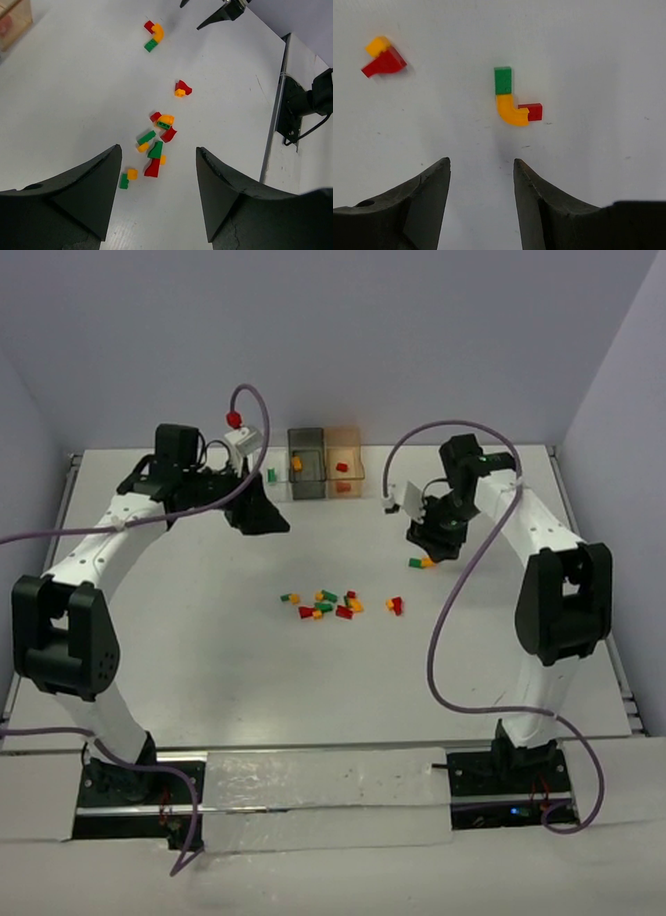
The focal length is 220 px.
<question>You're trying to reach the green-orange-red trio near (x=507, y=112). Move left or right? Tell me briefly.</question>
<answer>Confirmed: right.</answer>
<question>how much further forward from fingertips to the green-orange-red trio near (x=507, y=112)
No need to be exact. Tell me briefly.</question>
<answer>Around 76 mm to go.</answer>
